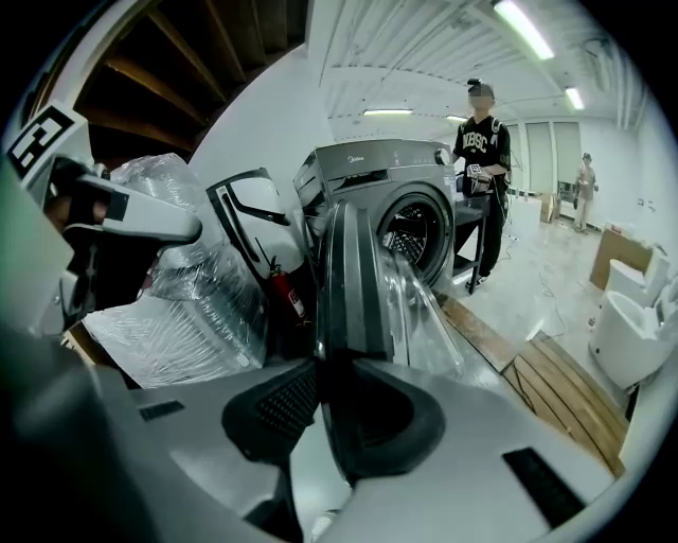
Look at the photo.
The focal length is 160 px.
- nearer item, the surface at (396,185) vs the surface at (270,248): The surface at (396,185)
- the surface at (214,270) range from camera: 457 millimeters
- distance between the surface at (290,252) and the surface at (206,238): 736 millimeters
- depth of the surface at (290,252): 1181 millimeters
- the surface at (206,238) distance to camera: 452 millimeters
